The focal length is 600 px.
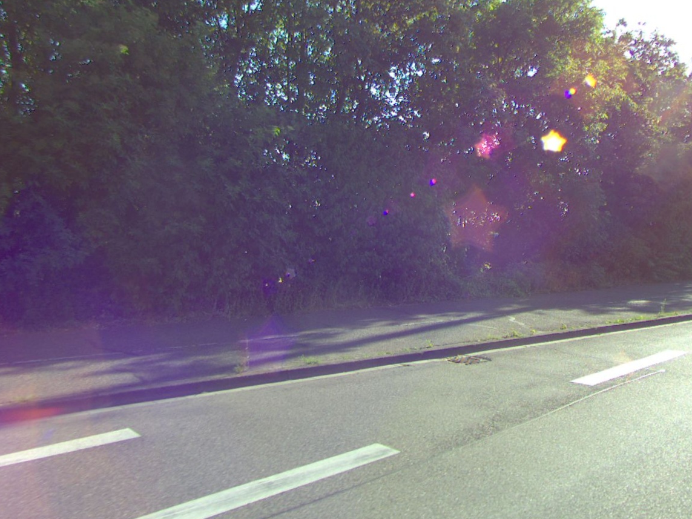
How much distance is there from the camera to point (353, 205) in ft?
39.3

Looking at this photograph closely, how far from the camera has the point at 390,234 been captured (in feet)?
40.9

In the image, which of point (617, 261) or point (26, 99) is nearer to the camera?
point (26, 99)

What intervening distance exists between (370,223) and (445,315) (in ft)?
10.6

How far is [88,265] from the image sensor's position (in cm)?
988

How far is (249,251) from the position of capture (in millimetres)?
10467

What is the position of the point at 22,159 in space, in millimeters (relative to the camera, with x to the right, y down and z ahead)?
(-4542, -1347, 8260)

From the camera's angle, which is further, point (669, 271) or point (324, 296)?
point (669, 271)

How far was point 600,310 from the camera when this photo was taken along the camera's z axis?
11769 mm

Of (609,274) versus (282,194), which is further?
(609,274)

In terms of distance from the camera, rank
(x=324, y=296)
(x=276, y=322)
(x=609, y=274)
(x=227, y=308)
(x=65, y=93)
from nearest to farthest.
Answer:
(x=65, y=93), (x=276, y=322), (x=227, y=308), (x=324, y=296), (x=609, y=274)

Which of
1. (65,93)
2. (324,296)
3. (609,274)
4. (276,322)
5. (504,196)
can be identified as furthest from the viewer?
(504,196)

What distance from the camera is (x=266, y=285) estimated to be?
11034 millimetres

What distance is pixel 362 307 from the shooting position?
447 inches

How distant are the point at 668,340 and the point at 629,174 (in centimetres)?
1336

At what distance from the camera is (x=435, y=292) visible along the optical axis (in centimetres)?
1349

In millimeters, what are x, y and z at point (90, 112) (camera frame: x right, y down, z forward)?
(-3615, -1989, 8341)

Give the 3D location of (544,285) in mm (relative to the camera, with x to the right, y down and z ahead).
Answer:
(5158, 644, 15824)

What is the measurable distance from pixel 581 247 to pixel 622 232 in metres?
2.09

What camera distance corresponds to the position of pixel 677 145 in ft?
66.1

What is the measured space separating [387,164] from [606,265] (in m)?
8.74

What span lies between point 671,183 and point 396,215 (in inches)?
479

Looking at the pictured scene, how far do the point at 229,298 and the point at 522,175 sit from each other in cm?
1105
